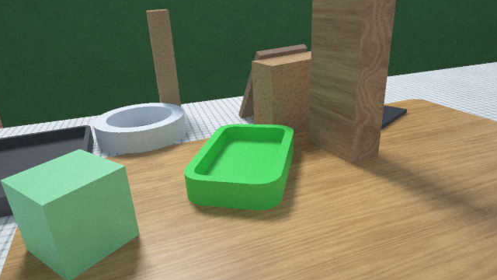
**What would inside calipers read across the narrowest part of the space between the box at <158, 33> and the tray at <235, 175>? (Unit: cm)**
12.2

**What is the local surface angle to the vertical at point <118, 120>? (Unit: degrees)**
0

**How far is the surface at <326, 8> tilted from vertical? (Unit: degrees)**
0

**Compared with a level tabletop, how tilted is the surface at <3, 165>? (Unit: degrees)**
0

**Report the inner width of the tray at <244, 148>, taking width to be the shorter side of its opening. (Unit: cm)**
6.2

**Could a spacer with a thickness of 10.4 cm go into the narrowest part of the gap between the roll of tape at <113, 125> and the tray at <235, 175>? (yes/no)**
No.

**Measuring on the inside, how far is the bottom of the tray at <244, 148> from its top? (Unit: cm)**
1.4

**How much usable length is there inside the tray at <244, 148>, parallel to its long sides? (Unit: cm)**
10.6

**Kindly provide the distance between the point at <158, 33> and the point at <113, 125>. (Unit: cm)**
12.4

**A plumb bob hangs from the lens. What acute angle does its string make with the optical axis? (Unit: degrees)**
67

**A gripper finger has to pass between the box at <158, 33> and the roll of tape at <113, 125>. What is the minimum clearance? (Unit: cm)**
0.4

